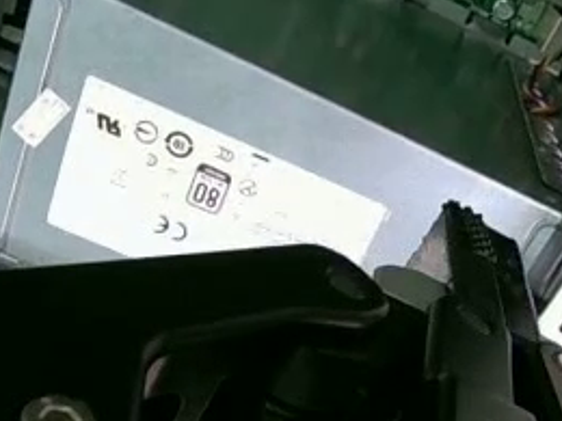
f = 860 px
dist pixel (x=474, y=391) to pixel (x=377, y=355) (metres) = 0.018
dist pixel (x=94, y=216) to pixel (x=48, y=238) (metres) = 0.015
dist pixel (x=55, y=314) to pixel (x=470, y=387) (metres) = 0.047
